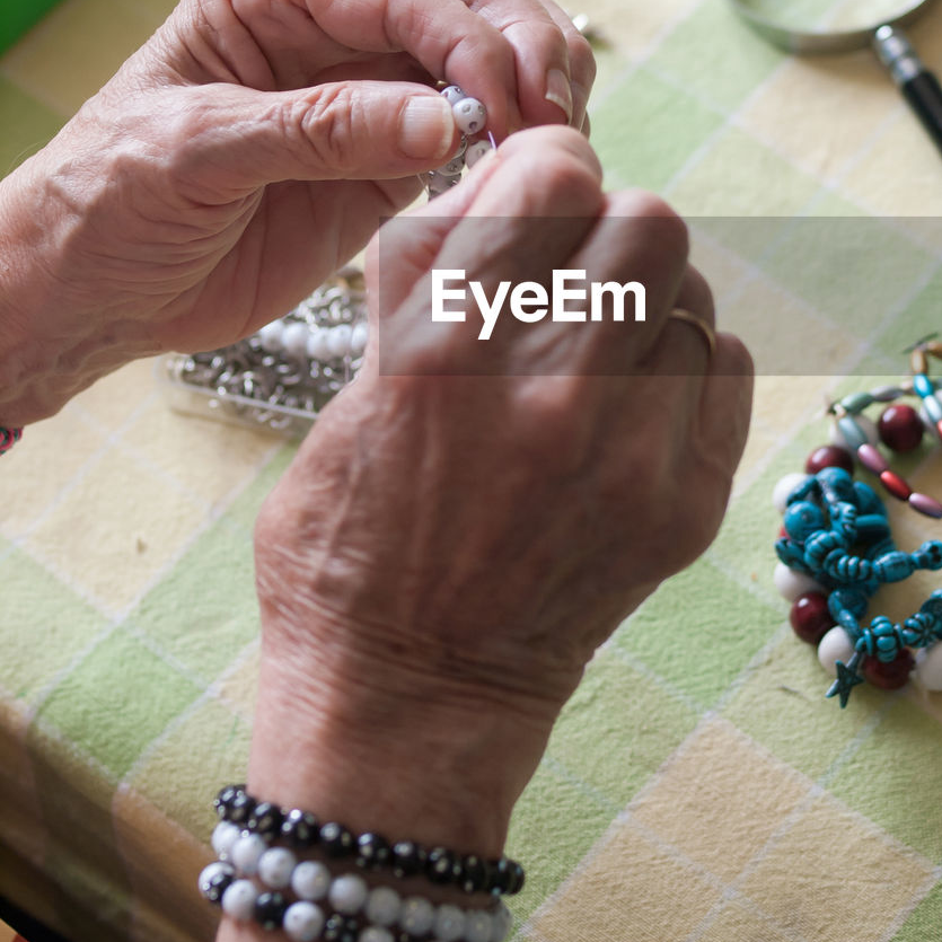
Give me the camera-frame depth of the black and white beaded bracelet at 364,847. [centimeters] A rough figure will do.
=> It's roughly 43 cm from the lens.
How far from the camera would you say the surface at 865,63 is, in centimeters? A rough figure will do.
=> It's 64 cm away.
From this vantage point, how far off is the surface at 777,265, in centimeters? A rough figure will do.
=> Maybe 61 cm.
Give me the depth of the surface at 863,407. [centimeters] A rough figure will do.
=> 57 cm.
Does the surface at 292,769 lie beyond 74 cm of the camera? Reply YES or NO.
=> NO
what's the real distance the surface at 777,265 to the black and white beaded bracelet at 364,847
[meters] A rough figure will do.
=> The distance is about 0.24 m.
